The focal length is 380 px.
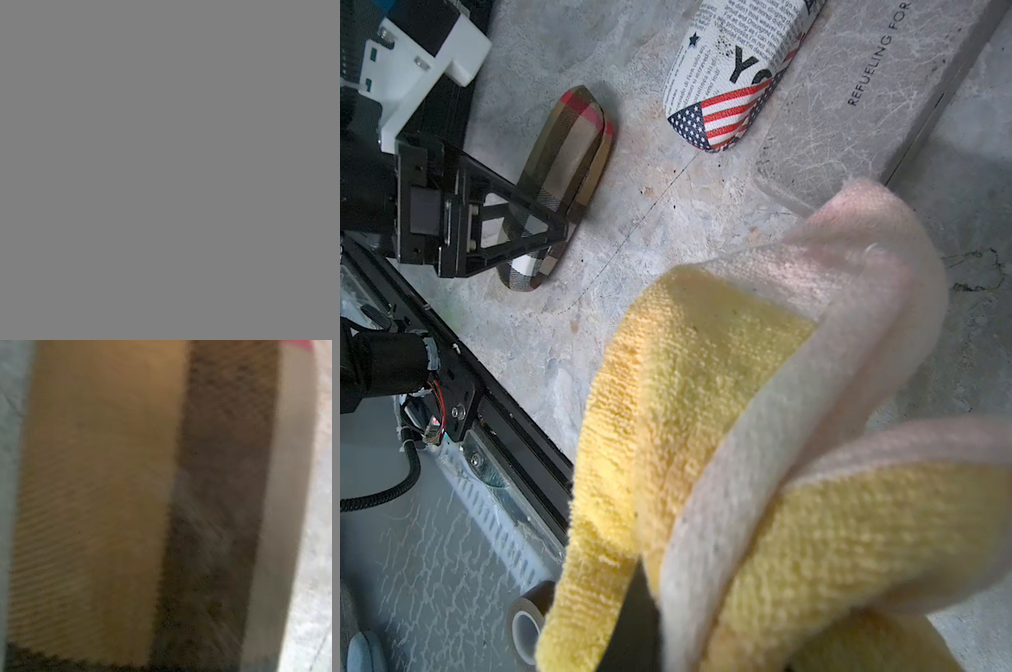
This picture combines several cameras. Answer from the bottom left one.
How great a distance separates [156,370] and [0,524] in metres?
0.057

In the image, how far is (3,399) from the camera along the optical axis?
0.088 metres

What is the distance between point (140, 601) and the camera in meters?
0.072

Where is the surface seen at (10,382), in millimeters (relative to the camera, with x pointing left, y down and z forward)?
(36, -27, 87)

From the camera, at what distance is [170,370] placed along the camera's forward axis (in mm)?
64

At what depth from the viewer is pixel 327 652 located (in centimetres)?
13.9

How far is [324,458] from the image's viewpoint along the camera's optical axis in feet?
0.376

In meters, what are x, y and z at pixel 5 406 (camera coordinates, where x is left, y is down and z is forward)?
(0.037, -0.022, 0.088)

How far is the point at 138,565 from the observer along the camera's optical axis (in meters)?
0.070

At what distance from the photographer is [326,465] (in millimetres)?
115

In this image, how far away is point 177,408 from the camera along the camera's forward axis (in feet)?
0.216

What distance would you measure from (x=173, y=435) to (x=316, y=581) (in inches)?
3.36

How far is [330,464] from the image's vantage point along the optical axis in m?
0.116

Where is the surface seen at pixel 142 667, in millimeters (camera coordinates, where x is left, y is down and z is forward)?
(4, 28, 74)

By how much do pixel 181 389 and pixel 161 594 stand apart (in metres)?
0.035
